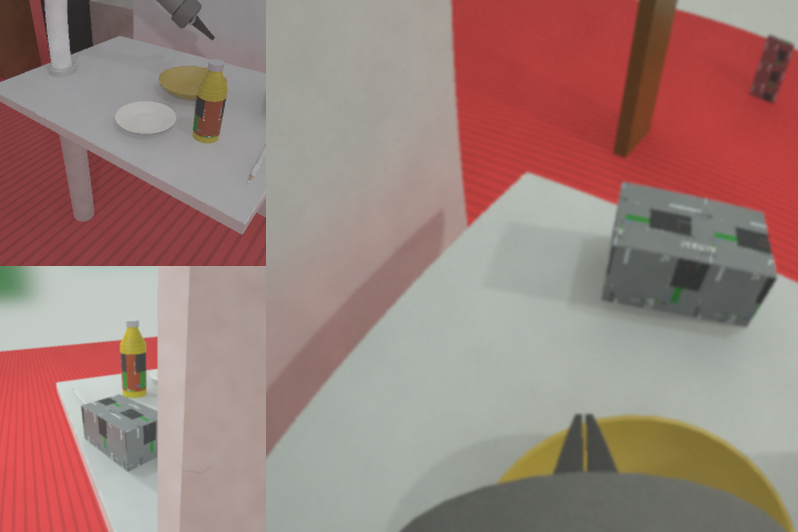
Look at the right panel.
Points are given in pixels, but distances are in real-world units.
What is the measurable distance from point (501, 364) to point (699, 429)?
143 millimetres

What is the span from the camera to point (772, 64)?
2130 millimetres

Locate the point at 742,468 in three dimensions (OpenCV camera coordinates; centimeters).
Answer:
(12.2, 11.8, 21.6)

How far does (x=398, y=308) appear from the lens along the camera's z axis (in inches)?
13.37

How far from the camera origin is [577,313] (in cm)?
33.7

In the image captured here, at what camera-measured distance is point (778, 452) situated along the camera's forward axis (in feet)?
0.830

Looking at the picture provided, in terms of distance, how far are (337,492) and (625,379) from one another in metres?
0.212

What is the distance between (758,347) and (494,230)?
0.822ft

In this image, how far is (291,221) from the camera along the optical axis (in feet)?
1.097

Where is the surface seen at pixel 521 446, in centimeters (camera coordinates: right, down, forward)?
(-0.8, 11.4, 26.4)

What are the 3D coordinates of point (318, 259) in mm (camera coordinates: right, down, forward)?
(-199, -10, 379)

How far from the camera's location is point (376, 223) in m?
0.436

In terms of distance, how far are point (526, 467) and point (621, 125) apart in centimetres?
158.1

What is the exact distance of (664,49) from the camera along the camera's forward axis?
5.063 ft

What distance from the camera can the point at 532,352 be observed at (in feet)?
1.027

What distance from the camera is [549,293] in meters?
0.351

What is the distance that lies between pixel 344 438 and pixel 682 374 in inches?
9.60
